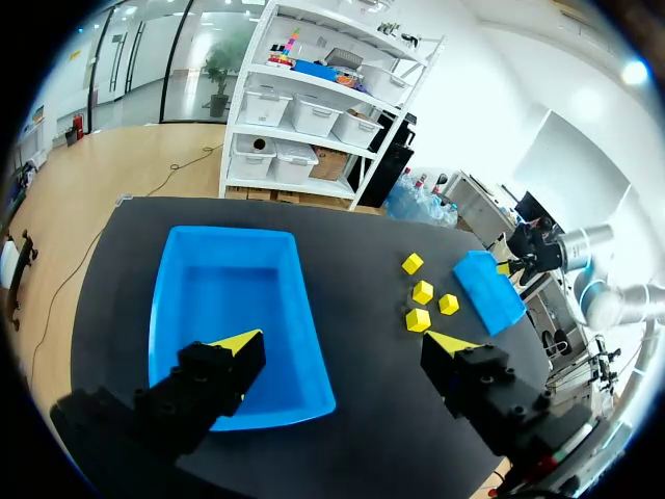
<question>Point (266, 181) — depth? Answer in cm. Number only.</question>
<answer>144.9</answer>
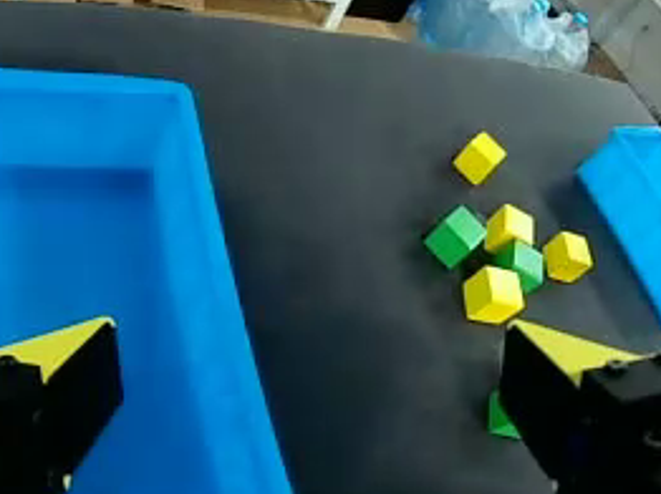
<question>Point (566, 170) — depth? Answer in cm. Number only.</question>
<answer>55.3</answer>
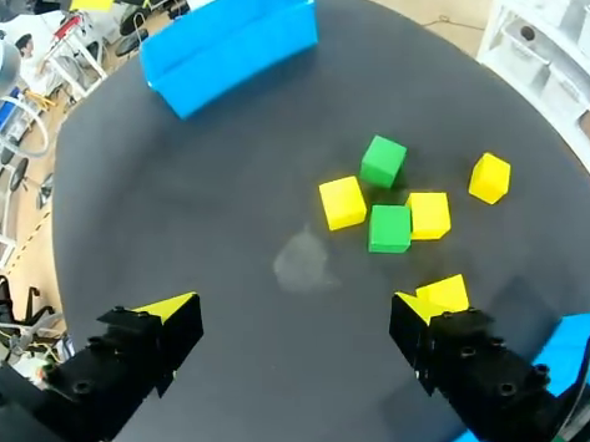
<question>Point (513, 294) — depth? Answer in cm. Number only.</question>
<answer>16.4</answer>
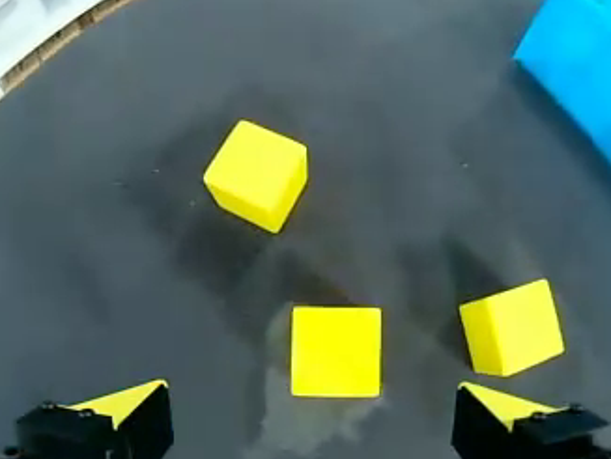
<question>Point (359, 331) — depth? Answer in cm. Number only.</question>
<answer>12.9</answer>
